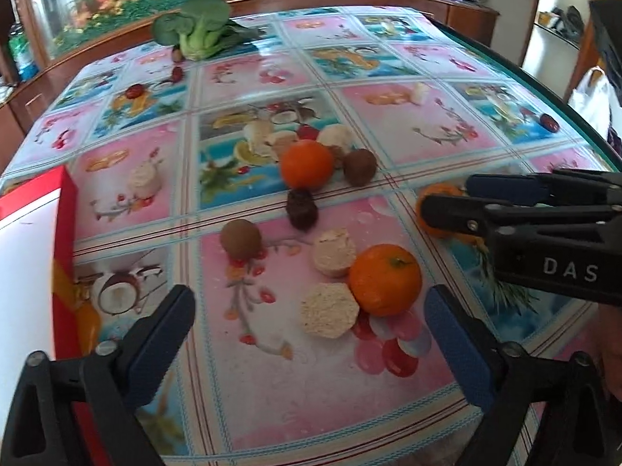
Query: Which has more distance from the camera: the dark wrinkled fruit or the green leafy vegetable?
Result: The green leafy vegetable
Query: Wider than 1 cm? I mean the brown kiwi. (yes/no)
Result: Yes
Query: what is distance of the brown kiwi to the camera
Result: 18.2 cm
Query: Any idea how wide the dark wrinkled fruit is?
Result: 1.9 cm
